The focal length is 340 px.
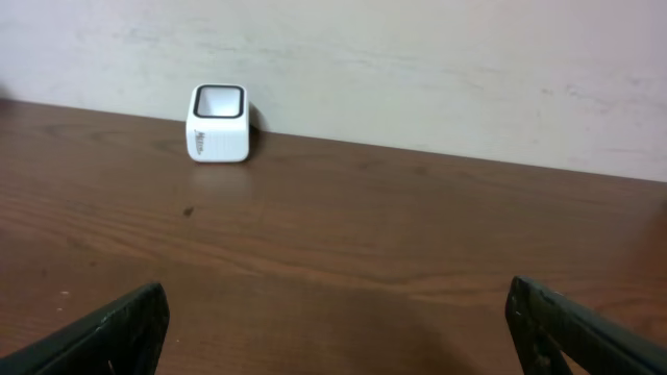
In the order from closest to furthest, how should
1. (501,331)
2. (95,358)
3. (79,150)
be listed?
1. (95,358)
2. (501,331)
3. (79,150)

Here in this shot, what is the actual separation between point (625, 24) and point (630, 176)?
0.254 m

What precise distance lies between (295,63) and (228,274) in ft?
1.185

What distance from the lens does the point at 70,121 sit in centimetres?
59.1

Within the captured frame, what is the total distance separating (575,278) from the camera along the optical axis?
357 millimetres

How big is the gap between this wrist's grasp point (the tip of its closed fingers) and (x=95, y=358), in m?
0.055

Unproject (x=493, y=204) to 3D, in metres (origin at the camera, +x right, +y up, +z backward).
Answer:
(0.228, -0.026, -0.472)

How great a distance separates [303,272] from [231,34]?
40.4 centimetres

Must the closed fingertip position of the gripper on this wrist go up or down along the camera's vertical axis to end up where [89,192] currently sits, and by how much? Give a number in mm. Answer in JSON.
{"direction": "up", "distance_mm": 27}

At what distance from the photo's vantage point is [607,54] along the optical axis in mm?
473

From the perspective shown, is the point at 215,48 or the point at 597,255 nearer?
the point at 597,255

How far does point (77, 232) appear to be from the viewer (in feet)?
1.149

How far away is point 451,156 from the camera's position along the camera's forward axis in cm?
59.7

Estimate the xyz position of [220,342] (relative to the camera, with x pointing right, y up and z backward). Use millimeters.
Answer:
(-85, -121, -261)

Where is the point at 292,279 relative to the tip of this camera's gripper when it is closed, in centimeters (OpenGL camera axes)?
(-3.6, -5.5, -22.9)

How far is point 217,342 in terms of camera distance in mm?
261

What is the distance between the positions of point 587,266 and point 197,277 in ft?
1.371

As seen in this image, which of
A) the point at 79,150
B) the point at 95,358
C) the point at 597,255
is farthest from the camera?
the point at 79,150

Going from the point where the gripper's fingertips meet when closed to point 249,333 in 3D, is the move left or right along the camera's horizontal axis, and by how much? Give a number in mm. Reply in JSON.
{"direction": "left", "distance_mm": 65}

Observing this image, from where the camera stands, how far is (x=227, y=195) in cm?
43.6

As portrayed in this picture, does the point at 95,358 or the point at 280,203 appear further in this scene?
the point at 280,203

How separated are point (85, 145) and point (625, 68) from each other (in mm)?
809

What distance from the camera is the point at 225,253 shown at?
13.63 inches

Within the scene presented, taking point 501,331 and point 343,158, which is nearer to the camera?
point 501,331

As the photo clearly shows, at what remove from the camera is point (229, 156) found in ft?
1.611

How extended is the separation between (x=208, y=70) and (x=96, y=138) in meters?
0.212

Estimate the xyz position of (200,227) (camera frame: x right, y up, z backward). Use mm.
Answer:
(-145, -46, -376)
